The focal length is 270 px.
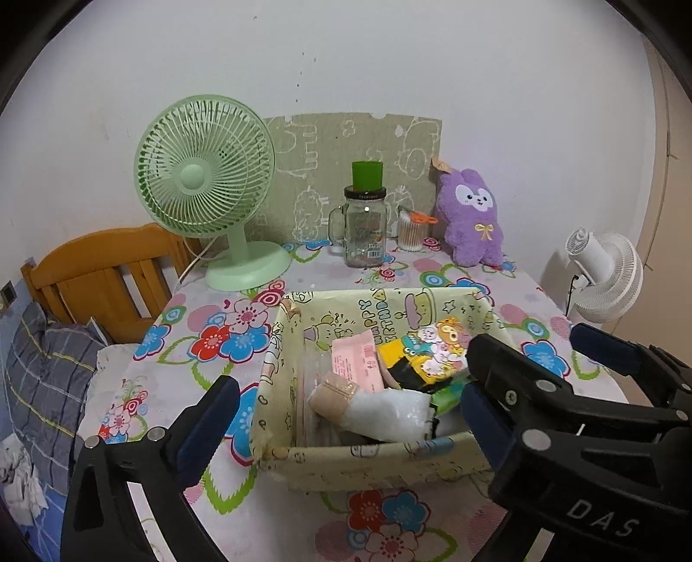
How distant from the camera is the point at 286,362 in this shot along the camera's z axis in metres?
0.208

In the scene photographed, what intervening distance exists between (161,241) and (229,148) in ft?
1.213

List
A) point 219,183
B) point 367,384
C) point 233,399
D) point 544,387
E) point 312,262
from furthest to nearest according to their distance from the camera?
point 312,262, point 219,183, point 367,384, point 233,399, point 544,387

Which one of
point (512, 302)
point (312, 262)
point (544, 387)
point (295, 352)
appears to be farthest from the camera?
point (312, 262)

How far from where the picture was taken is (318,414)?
0.663ft

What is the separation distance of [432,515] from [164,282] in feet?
2.457

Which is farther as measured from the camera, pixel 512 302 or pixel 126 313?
pixel 126 313

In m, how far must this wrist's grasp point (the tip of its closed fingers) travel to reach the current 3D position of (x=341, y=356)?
0.100

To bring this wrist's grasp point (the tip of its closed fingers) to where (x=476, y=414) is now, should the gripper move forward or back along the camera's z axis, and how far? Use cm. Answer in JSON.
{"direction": "back", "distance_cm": 4.3}

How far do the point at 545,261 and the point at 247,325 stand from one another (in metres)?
0.858

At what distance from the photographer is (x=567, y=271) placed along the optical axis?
2.338 feet

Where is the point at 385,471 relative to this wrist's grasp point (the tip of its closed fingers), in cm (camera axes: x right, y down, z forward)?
(2.3, 7.2, 1.3)

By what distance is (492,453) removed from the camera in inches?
2.75

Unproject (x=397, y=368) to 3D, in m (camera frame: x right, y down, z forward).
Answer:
(0.037, 0.050, 0.193)

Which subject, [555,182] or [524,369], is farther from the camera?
[555,182]

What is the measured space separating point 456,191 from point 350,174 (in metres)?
0.224

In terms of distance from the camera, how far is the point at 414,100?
0.422 m

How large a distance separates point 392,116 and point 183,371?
0.581 m

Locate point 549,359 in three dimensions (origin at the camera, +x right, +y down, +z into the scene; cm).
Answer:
(27.7, 7.9, 28.5)

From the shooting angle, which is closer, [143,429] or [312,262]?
[143,429]

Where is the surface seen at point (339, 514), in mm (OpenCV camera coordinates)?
(-7, 173, 166)

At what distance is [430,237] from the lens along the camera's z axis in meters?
0.595

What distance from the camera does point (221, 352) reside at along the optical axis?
0.315m

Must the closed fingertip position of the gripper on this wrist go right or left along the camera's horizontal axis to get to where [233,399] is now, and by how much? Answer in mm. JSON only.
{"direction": "left", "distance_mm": 50}

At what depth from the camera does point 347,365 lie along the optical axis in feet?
0.720

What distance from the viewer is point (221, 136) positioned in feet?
0.850

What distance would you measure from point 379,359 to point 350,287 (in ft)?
0.778
